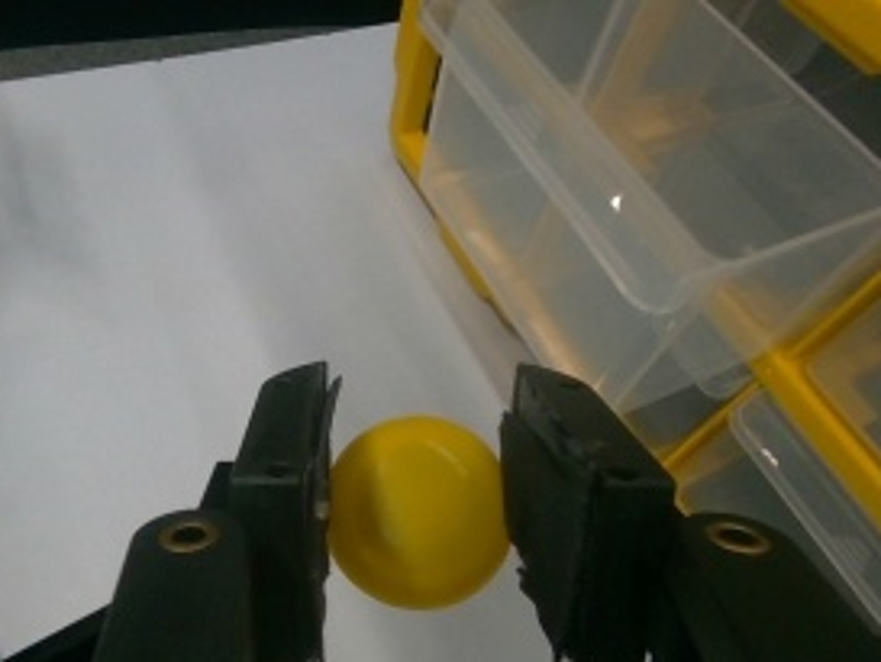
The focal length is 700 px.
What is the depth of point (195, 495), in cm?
31.4
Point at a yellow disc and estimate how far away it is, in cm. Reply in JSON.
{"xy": [414, 521], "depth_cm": 8.5}
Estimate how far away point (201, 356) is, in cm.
35.2
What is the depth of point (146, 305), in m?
0.364
